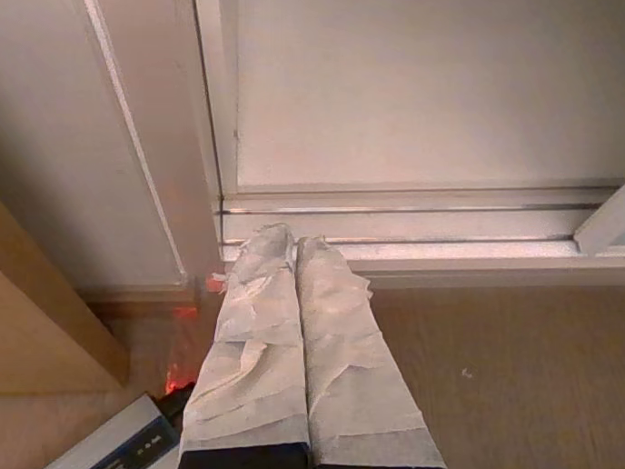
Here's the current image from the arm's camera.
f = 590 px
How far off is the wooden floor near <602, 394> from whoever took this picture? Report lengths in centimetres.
69.9
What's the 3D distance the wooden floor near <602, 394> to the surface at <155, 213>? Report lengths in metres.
0.533
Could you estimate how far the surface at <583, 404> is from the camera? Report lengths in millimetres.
691
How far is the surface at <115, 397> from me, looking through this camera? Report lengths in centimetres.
62.9
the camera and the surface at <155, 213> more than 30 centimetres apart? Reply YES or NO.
YES
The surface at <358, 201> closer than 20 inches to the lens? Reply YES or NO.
NO
